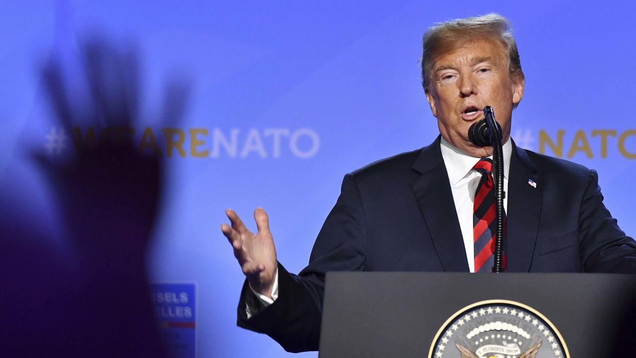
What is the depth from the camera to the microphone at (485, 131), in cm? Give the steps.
Edge pixels: (473, 144), (497, 122)
Real size across the view ≈ 5.3 cm
Size in pixels = √((497 - 473)² + (144 - 122)²) = 33 px
Focal length ≈ 4400 px
Depth = focal length · real size / size in pixels = 4400 · 5.3 / 33 = 706.7 cm
